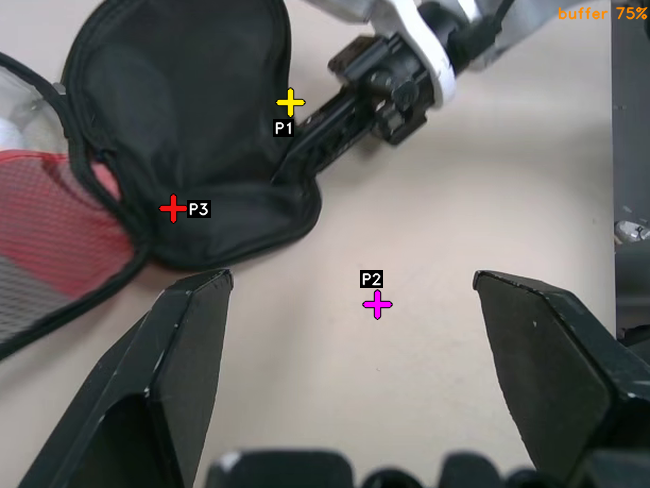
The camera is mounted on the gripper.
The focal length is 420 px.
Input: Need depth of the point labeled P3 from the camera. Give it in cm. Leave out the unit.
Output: 24.7
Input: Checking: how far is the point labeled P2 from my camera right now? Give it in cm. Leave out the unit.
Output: 24.9
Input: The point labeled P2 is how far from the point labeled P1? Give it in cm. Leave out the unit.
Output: 16.0
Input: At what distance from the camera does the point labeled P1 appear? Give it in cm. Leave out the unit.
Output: 30.6
